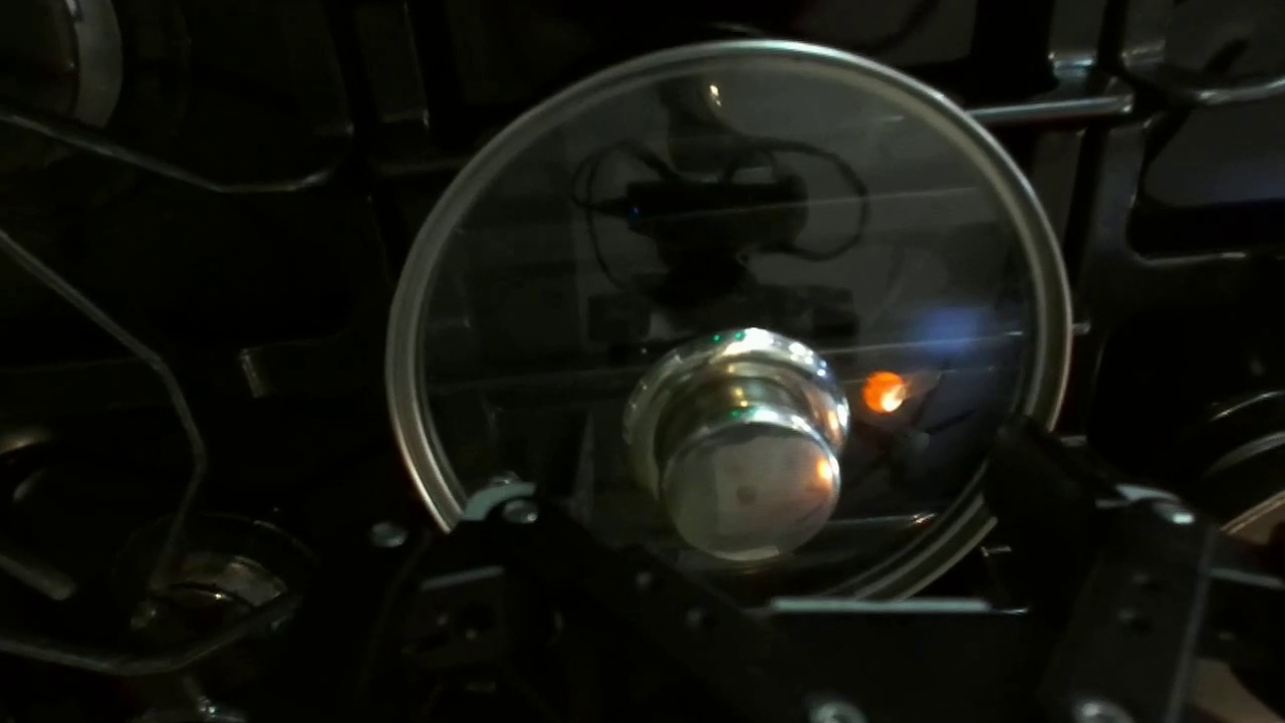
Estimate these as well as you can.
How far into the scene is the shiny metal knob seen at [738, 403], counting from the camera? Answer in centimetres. The range from the camera to the shiny metal knob seen at [738, 403] is 17.4 cm.
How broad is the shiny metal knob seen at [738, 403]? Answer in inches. In reality, the shiny metal knob seen at [738, 403] is 2.1 in wide.
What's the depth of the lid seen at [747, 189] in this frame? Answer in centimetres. The depth of the lid seen at [747, 189] is 20.4 cm.
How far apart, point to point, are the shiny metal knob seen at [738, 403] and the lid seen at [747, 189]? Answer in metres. Between the shiny metal knob seen at [738, 403] and the lid seen at [747, 189], the distance is 0.065 m.
